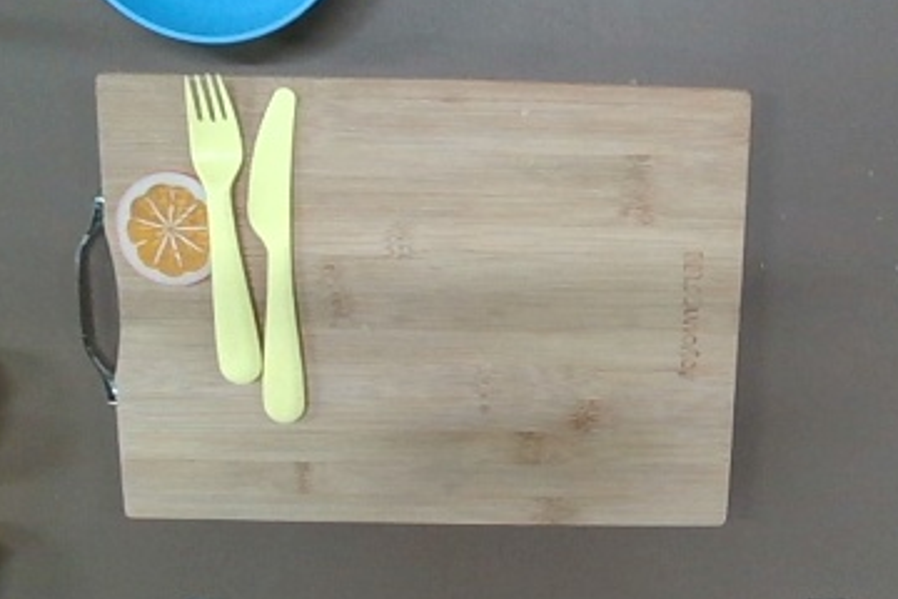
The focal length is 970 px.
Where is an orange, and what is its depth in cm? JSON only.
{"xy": [160, 208], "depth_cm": 48.6}
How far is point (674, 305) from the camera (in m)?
0.509
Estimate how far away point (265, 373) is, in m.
0.503
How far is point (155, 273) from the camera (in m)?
0.493
